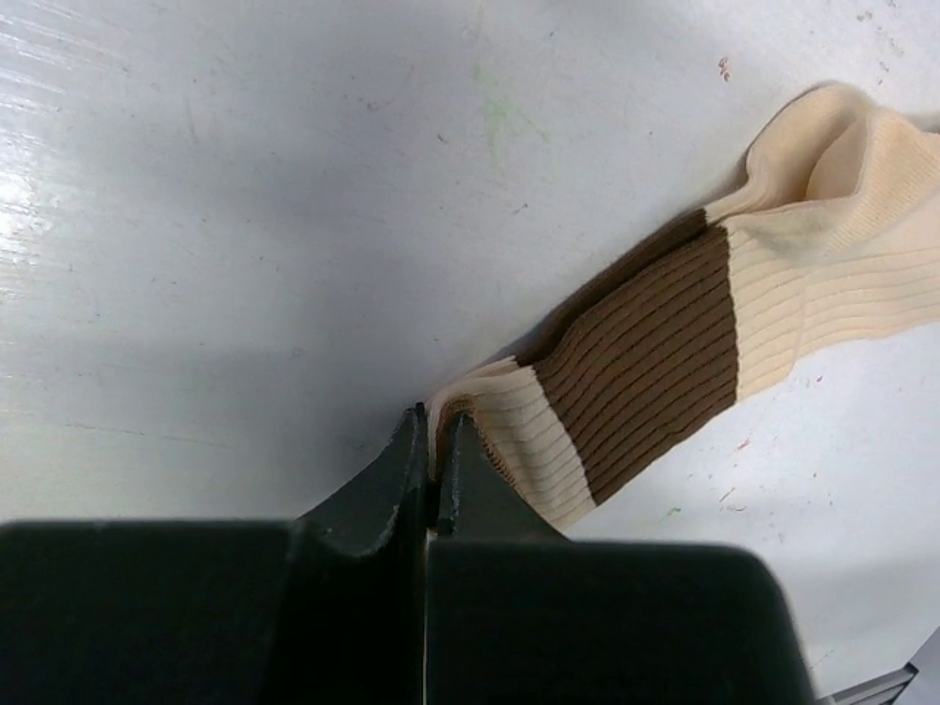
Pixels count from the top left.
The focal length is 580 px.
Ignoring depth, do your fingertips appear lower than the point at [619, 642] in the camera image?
No.
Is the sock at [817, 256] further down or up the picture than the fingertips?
Up.
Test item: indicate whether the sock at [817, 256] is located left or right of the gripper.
Right.
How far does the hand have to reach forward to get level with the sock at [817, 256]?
Approximately 54 mm.
